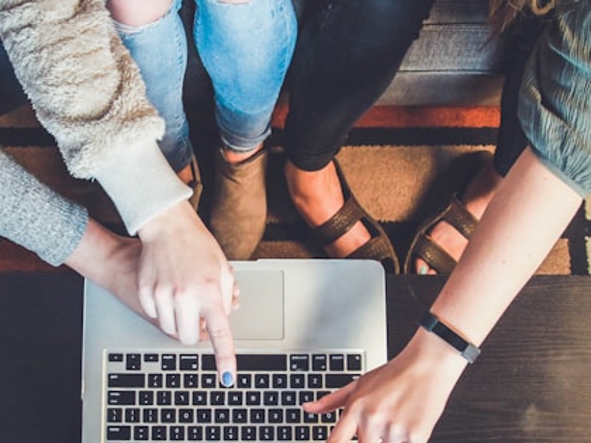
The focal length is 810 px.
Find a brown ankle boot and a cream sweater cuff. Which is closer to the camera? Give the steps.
Brown ankle boot: pixel (239, 206), depth ~ 117.0 cm
Cream sweater cuff: pixel (140, 183), depth ~ 76.5 cm
Depths: 76.5 < 117.0
Closer to the camera: cream sweater cuff
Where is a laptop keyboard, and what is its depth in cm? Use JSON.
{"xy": [215, 408], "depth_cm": 80.5}
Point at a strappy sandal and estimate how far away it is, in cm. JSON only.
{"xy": [452, 220], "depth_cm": 122.0}
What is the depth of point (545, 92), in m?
0.772
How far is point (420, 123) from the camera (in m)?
1.316
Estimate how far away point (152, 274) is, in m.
0.760
